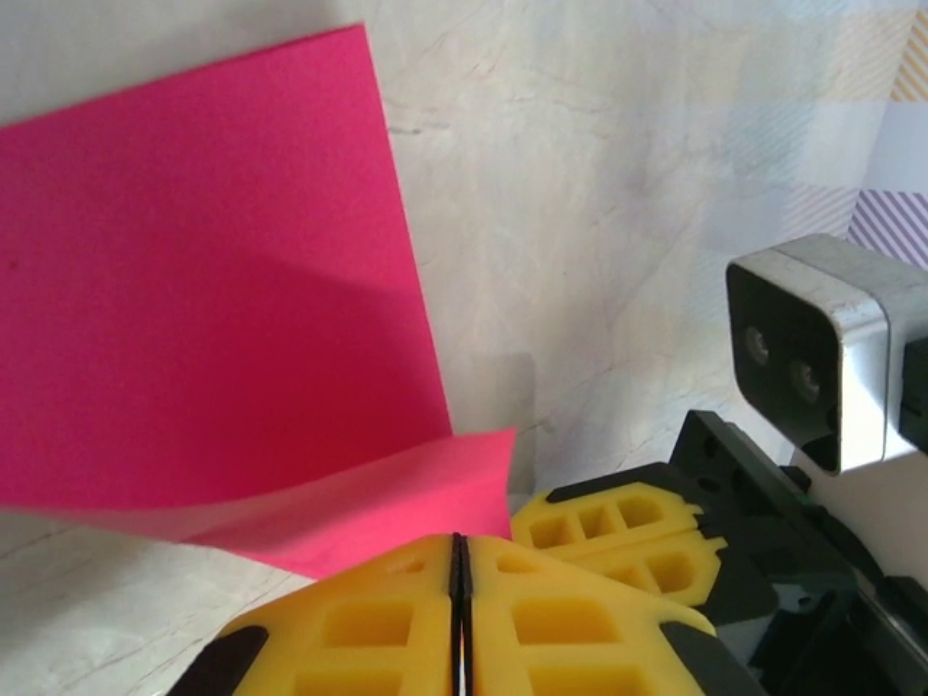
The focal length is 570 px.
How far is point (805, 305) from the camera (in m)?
0.11
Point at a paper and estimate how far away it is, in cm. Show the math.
Location: (218, 340)
Edges: (147, 86), (282, 564)
Apparent span = sqrt((282 - 147)^2 + (564 - 86)^2) = 497 px
Actual span ≈ 8.1 cm
Distance = focal length * actual span / apparent span = 570 * 8.1 / 497 = 9.3 cm
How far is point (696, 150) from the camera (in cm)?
20.9
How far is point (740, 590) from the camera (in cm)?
12.0
